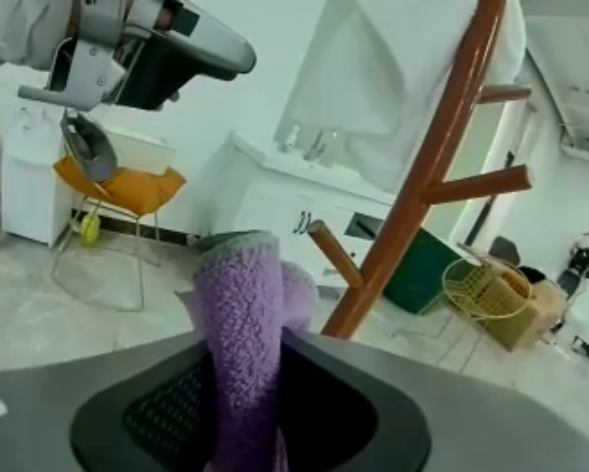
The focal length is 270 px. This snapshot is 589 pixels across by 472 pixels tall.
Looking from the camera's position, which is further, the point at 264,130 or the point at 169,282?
the point at 264,130

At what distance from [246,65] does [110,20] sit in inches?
4.33

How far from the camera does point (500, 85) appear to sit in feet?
0.727

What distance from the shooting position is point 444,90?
216 millimetres

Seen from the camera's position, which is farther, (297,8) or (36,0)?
(297,8)

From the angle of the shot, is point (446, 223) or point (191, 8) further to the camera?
point (446, 223)

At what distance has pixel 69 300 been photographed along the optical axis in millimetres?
923

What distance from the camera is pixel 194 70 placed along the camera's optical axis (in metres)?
0.193

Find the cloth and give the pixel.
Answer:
[243, 379]

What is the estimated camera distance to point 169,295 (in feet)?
4.130

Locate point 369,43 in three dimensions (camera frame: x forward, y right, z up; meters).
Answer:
(0.246, 0.086, 0.203)

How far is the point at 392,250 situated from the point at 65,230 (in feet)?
5.527

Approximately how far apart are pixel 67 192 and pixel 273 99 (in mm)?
1267

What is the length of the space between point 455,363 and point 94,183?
7.313ft

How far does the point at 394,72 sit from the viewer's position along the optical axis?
0.209m

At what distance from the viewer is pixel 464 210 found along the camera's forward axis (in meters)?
2.815

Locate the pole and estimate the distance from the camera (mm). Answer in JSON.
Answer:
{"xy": [448, 128], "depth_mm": 219}

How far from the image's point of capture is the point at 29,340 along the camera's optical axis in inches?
27.46

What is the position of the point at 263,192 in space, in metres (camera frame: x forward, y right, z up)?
(1.165, -0.136, 0.188)
